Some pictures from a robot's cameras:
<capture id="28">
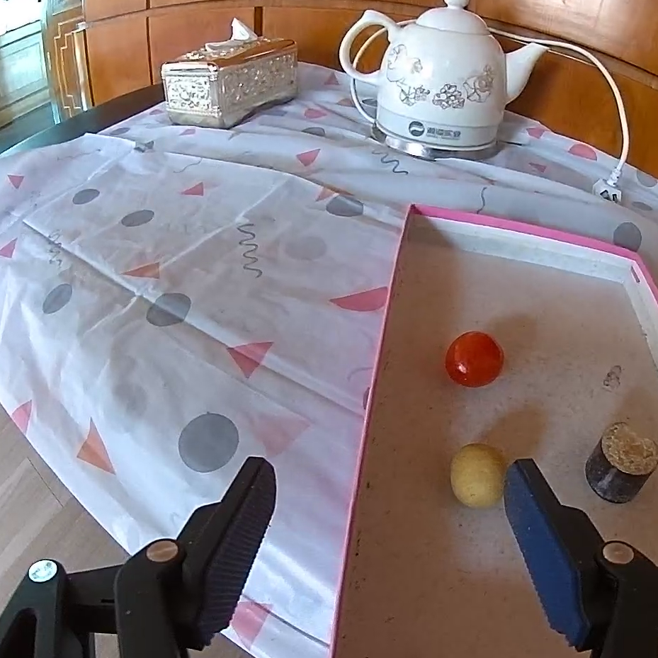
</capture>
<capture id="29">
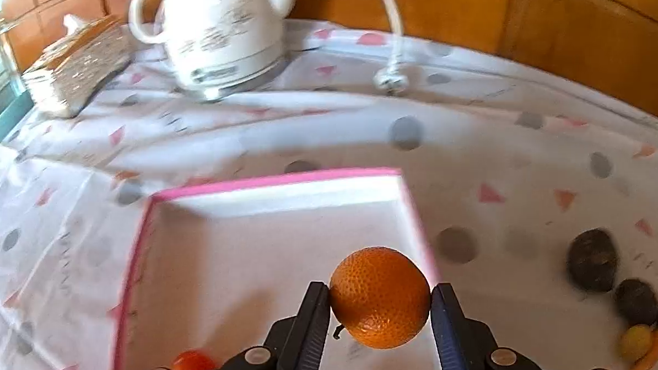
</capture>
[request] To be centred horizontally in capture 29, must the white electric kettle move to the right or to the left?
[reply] right
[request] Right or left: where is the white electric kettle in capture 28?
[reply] right
